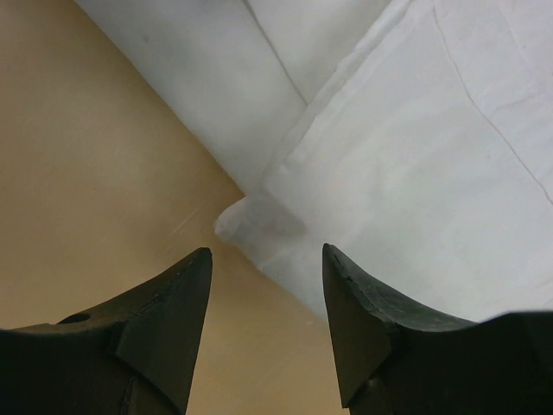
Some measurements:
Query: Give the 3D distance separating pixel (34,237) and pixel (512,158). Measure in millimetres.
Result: 253 mm
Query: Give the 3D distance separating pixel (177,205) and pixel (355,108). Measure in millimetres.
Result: 101 mm
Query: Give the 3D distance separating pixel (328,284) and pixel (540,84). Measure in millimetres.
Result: 152 mm
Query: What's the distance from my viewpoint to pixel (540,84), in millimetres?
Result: 172 mm
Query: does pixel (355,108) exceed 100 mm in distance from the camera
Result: Yes
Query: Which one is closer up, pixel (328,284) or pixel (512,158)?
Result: Pixel (328,284)
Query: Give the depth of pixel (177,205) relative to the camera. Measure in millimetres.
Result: 177 mm
